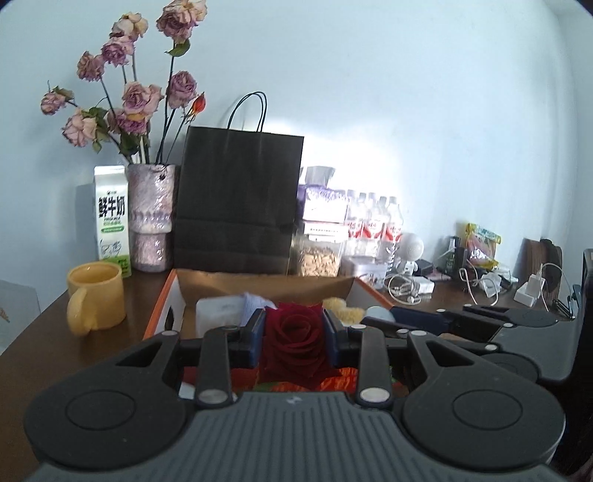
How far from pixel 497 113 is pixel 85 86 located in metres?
1.368

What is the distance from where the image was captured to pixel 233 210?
1.879 ft

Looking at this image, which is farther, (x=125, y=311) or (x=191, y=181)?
(x=191, y=181)

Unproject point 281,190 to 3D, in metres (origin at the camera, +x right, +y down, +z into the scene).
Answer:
(-0.028, -0.120, 0.572)

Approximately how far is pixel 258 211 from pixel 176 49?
367 millimetres

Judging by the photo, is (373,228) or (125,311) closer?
(125,311)

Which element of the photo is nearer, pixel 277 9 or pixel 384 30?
pixel 277 9

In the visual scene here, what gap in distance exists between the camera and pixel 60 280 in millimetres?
620

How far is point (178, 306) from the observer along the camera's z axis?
15.65 inches

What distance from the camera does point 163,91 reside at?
55.2cm

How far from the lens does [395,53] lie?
631 millimetres

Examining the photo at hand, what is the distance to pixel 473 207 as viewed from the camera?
817mm

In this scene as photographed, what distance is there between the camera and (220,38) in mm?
541

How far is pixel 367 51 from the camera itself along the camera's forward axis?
61.7 cm

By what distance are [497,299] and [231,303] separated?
0.746m

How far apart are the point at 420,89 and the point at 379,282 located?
0.588 metres

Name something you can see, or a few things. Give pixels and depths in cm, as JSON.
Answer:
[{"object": "yellow mug", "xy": [96, 294], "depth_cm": 31.4}]

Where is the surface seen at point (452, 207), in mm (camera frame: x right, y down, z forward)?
(519, -132, 799)
